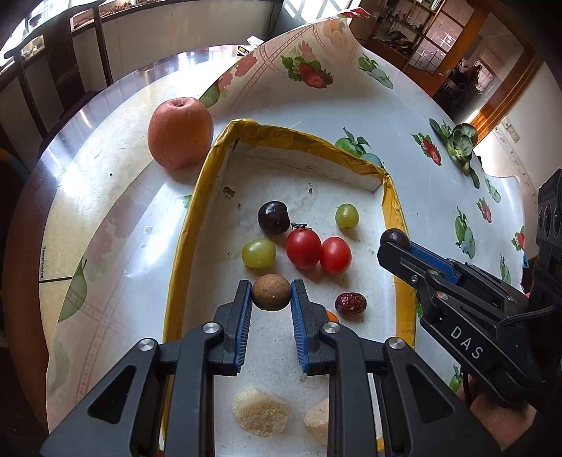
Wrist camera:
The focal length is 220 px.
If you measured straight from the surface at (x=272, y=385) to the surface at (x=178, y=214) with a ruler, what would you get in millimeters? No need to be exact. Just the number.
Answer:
163
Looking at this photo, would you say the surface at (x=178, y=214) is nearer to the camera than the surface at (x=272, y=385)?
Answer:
no
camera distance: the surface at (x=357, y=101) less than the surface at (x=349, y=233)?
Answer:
no
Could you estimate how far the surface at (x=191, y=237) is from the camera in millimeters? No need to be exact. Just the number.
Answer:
132
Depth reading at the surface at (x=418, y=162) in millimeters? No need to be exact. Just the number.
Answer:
277
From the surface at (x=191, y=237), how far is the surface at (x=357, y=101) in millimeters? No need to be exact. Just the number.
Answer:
319
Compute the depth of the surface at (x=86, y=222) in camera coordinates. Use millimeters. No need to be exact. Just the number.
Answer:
181
